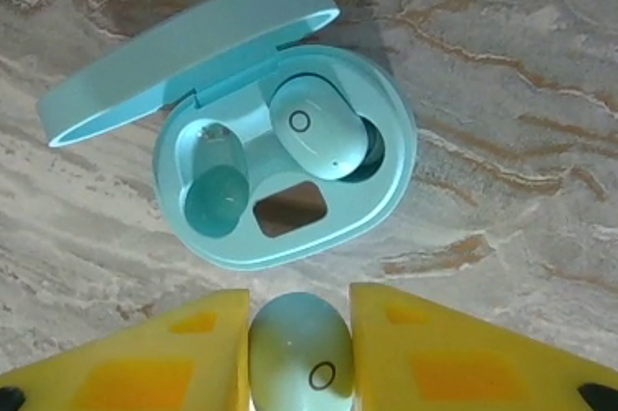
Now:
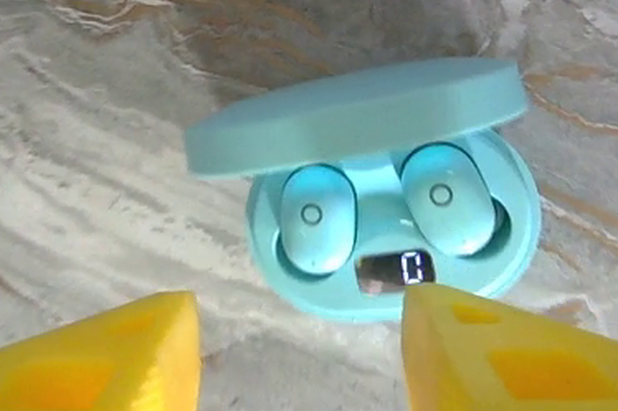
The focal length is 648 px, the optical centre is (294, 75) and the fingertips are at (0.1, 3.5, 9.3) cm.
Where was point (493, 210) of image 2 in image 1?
[364, 131]
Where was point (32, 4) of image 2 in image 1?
out of view
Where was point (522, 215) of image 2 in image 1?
[393, 134]
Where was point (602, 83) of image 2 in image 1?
[481, 13]
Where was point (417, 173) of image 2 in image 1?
[283, 106]
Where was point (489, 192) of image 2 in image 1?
[356, 112]
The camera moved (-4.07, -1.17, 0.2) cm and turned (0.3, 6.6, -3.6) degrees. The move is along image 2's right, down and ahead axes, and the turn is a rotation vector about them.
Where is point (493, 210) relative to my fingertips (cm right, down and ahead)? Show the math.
Same point in image 1: (364, 131)
Lens distortion: small
With the camera's turn undone = (364, 131) rotated by (-0.3, -6.6, 3.6) degrees = (285, 136)
Parallax in x = 285 − 493 = -208 px
Pixels from centre = 285 − 294 = -9 px
Depth = (focal length × move right − pixels from centre × move ahead) ÷ parallax = (648 × (-4.07) − (-9) × 0.2) ÷ (-208) = (-2637.36 − (-1.8)) ÷ (-208) = -2635.56 ÷ (-208) = 12.7 cm
Right of the camera = (x − centre x) × depth ÷ focal length = (493 − 294) × 12.7 ÷ 648 = 3.9 cm
Down from the camera = (y − centre y) × depth ÷ focal length = (210 − 75) × 12.7 ÷ 648 = 2.6 cm
Offset = (right, down, depth) − fingertips = (3.9, 2.6, 12.7) − (0.1, 3.5, 9.3) = (3.8, -0.9, 3.4) cm
Between the fingers? no
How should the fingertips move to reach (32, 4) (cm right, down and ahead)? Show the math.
Same point in image 1: out of view, so can't triangulate
Estimated depth ≈ 16.4 cm
Right of the camera = (x − centre x) × depth ÷ focal length = (32 − 294) × 16.4 ÷ 648 = -6.6 cm
Down from the camera = (y − centre y) × depth ÷ focal length = (4 − 75) × 16.4 ÷ 648 = -1.8 cm
Offset = (right, down, depth) − fingertips = (-6.6, -1.8, 16.4) − (0.1, 3.5, 9.3) = (-6.7, -5.3, 7.1) cm
Between the fingers? no
